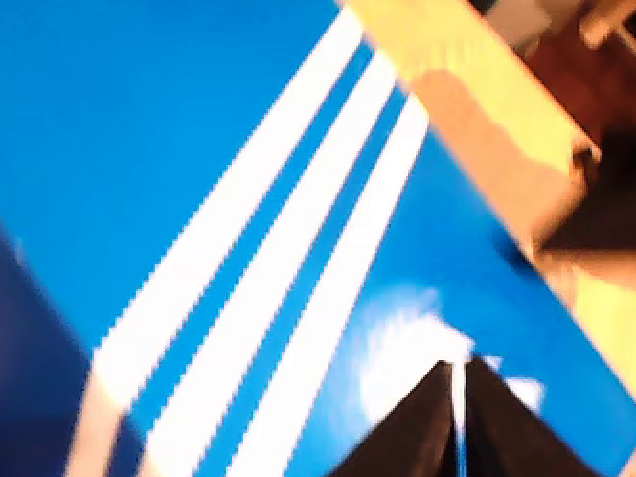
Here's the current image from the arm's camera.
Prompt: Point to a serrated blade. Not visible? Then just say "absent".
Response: absent

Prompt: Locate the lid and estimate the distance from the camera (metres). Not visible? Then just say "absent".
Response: (90,108), 0.276 m

